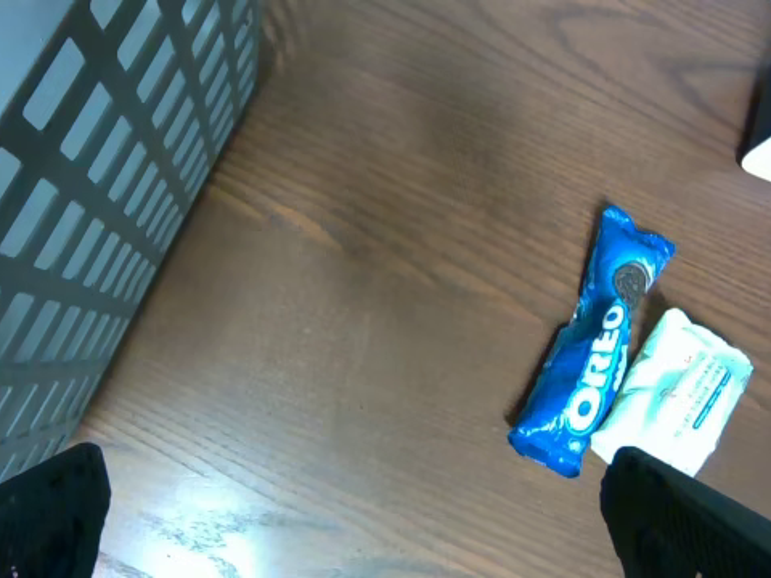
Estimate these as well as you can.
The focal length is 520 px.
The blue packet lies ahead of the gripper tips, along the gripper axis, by 21.6cm.
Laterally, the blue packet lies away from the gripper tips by 15.4cm right.
